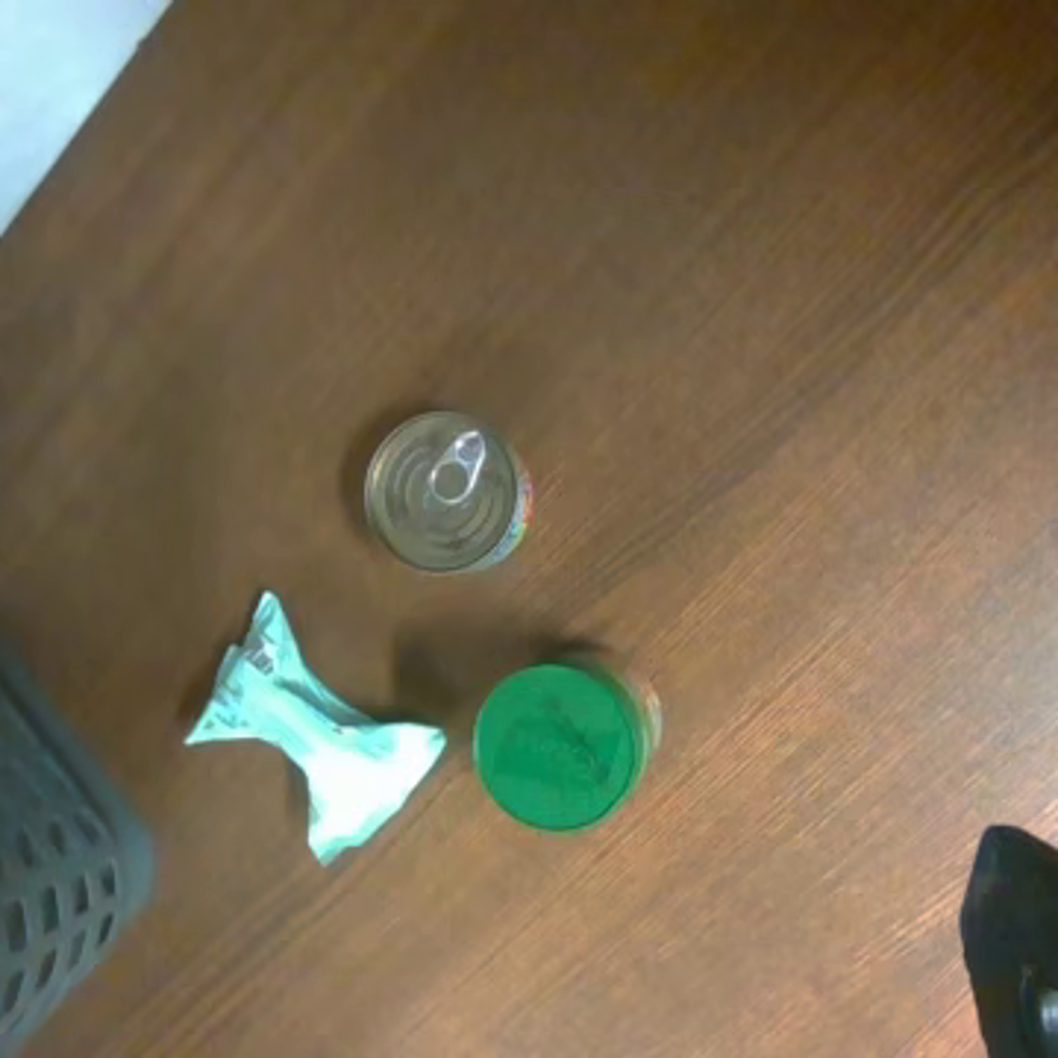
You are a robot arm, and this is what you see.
[request] How wide does the green lid measure in millimeters? Roughly is fine. Leave out the unit.
[reply] 67
[request] How wide does the container at 445,483 measure in millimeters? Roughly is fine. Leave out the unit.
[reply] 80
[request] At what distance from the camera does the container at 445,483 appear in millimeters? Roughly is fine. Leave out the unit.
[reply] 447
[request] Quick check: how far is the green lid at 562,739 from the container at 445,483 in millimeters? Roughly is fine. Leave out the unit.
[reply] 136
[request] Quick one: depth of the green lid in millimeters? Roughly is fine. Leave out the unit.
[reply] 373
